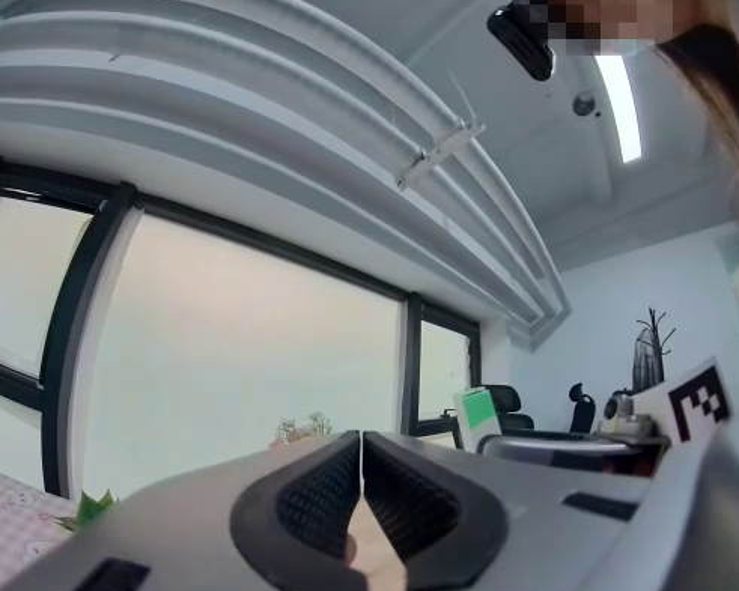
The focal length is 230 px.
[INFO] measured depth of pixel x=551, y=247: 256.4 cm.
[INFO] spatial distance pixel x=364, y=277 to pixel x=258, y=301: 63.3 cm.
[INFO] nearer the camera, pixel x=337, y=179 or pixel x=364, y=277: Pixel x=337, y=179.
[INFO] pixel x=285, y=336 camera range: 102.8 cm.
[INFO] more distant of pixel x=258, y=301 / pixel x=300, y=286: Pixel x=300, y=286.
